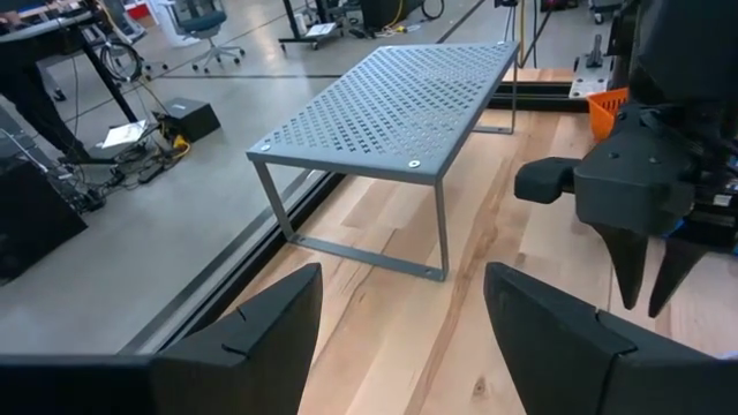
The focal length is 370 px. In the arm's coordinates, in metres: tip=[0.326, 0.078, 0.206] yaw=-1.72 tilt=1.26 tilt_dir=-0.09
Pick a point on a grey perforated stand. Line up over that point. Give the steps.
Grey perforated stand: pixel (383, 128)
Going straight down, the gripper lands: below the picture
Error right in the picture ≈ -0.016 m
Error up in the picture ≈ 0.274 m
Picture right, in the arm's axes = (cos(yaw), sin(yaw)) = (cos(-1.72), sin(-1.72)) = (-0.149, -0.989)
Picture up, in the arm's axes = (-sin(yaw), cos(yaw)) = (0.989, -0.149)
Move = error right * picture right + error up * picture up = -0.016 * (-0.149, -0.989) + 0.274 * (0.989, -0.149) = (0.273, -0.025) m
Goal = tip + move = (0.326, 0.078) + (0.273, -0.025) = (0.599, 0.053) m
Length of the move = sqrt(0.273^2 + (-0.025)^2) = 0.274 m
Lined up already (within 0.02 m)? 0.274 >= 0.02, so no
